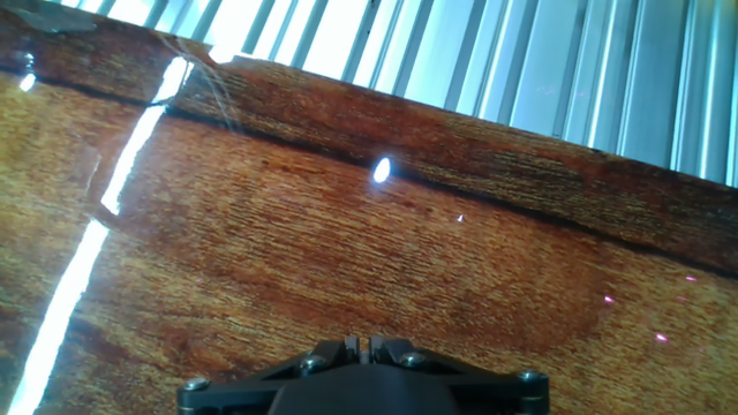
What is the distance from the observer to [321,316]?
0.330 meters

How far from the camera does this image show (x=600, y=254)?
0.345m

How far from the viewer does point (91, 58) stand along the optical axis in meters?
0.391

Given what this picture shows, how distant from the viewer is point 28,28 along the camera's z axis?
1.312 ft

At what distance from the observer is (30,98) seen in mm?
380

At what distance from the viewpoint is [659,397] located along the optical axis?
31.6 cm

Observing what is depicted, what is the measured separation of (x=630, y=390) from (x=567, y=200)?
0.124 metres

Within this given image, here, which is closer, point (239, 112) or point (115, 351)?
point (115, 351)

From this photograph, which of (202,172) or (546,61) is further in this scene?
(546,61)

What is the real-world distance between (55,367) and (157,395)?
0.066 meters

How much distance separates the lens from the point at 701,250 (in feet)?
1.136

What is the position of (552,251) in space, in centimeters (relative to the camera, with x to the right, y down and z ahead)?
(11.9, 3.2, 34.5)

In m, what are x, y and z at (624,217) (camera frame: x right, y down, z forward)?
(0.170, 0.010, 0.353)

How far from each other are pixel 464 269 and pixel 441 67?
155mm

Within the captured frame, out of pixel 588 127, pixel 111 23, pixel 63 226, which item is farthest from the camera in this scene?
pixel 111 23

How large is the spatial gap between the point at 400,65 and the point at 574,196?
15.8 cm

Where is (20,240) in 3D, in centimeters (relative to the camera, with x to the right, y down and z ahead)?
(-23.2, 2.5, 34.5)

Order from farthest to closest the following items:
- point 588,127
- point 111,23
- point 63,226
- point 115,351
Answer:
1. point 111,23
2. point 588,127
3. point 63,226
4. point 115,351

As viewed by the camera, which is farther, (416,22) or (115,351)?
(416,22)

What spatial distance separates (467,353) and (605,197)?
0.472 feet

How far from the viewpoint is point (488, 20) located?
408 millimetres

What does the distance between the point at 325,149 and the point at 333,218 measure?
5.2 centimetres

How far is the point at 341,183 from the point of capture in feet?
1.179
